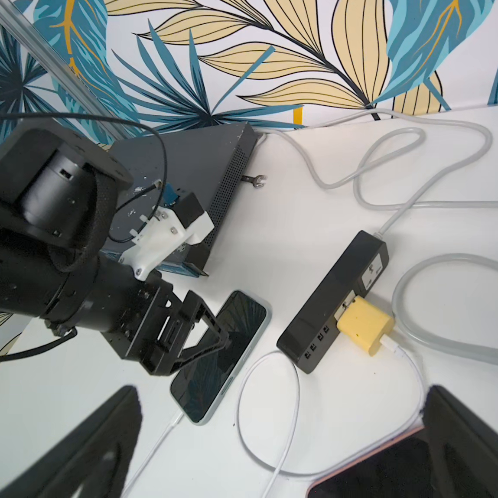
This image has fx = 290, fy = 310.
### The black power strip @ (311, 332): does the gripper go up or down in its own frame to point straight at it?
Down

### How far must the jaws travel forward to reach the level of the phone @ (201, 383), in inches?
~7.2 inches

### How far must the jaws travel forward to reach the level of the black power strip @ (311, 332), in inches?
~6.4 inches

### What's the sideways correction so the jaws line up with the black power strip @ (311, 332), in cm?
Right 3.0 centimeters

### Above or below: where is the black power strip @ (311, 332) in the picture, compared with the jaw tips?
Above

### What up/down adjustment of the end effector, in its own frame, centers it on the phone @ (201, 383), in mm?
Down 226 millimeters

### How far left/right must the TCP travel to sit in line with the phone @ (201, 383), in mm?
Left 99 millimeters

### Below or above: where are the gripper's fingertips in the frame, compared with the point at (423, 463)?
Above

